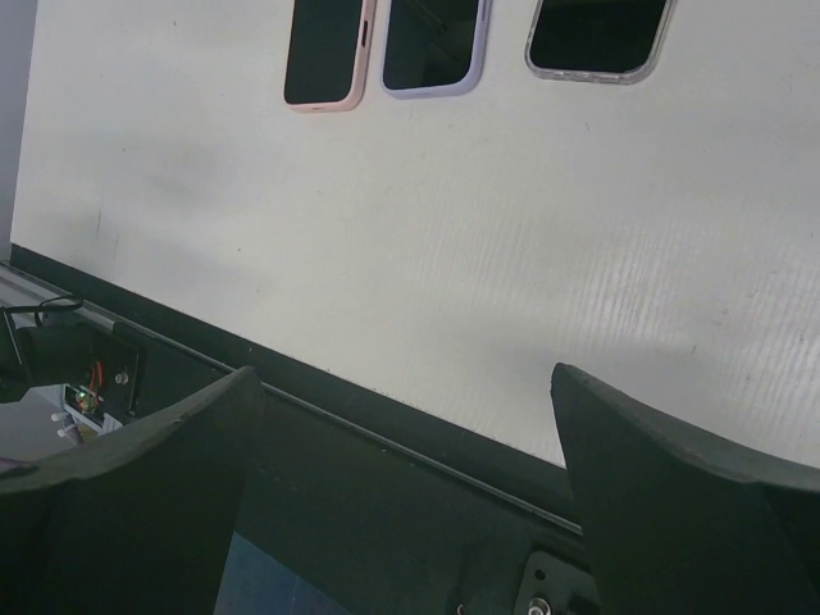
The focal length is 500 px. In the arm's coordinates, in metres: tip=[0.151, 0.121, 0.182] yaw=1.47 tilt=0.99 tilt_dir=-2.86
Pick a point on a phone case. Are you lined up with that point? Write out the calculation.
Phone case: at (482, 24)
Going straight down, the gripper lands at: (553, 345)
Error right in the image ~ -0.042 m
Error up in the image ~ 0.203 m
Image right, in the arm's axes = (cos(yaw), sin(yaw)) = (cos(1.47), sin(1.47)) = (0.101, 0.995)
Image up, in the arm's axes = (-sin(yaw), cos(yaw)) = (-0.995, 0.101)
Move = error right * image right + error up * image up = -0.042 * (0.101, 0.995) + 0.203 * (-0.995, 0.101) = (-0.206, -0.021) m
New position = tip + move = (0.151, 0.121) + (-0.206, -0.021) = (-0.055, 0.100) m
Distance to move = sqrt((-0.206)**2 + (-0.021)**2) = 0.207 m
Lined up (within 0.02 m)? 0.207 >= 0.02, so no
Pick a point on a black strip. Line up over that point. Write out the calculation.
Black strip: at (505, 468)
Going straight down, the gripper lands at: (553, 345)
Error right in the image ~ -0.032 m
Error up in the image ~ -0.080 m
Image right, in the arm's axes = (cos(yaw), sin(yaw)) = (cos(1.47), sin(1.47)) = (0.101, 0.995)
Image up, in the arm's axes = (-sin(yaw), cos(yaw)) = (-0.995, 0.101)
Move = error right * image right + error up * image up = -0.032 * (0.101, 0.995) + (-0.080) * (-0.995, 0.101) = (0.076, -0.040) m
New position = tip + move = (0.151, 0.121) + (0.076, -0.040) = (0.227, 0.081) m
Distance to move = sqrt(0.076**2 + (-0.040)**2) = 0.086 m
Already lined up (within 0.02 m)? 0.086 >= 0.02, so no
